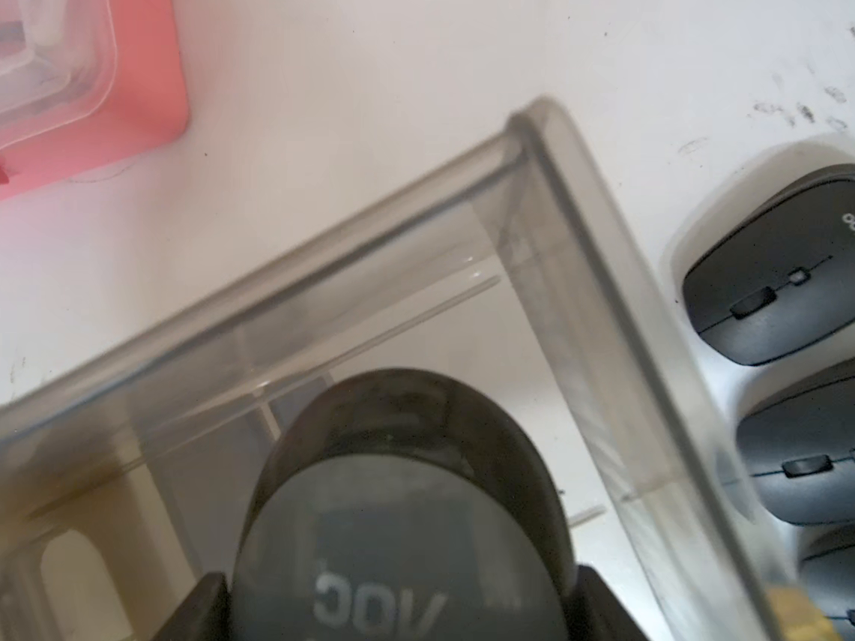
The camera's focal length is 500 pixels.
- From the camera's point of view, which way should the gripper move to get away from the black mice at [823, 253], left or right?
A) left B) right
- A) left
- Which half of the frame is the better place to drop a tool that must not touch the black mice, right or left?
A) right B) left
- B) left
